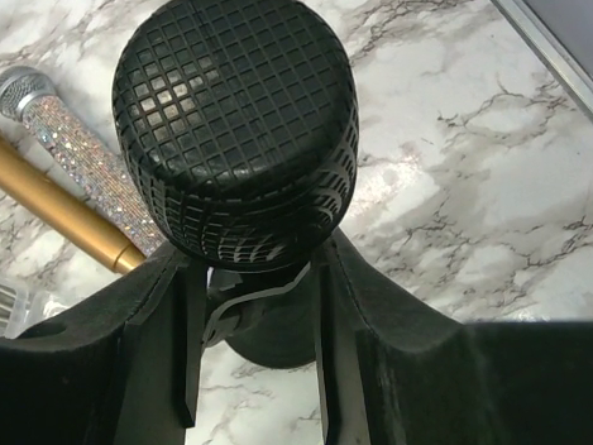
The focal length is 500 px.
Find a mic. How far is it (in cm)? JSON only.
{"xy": [27, 99], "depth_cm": 42.5}
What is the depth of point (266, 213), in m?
0.091
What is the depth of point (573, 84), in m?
0.376
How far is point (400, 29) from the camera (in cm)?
41.1
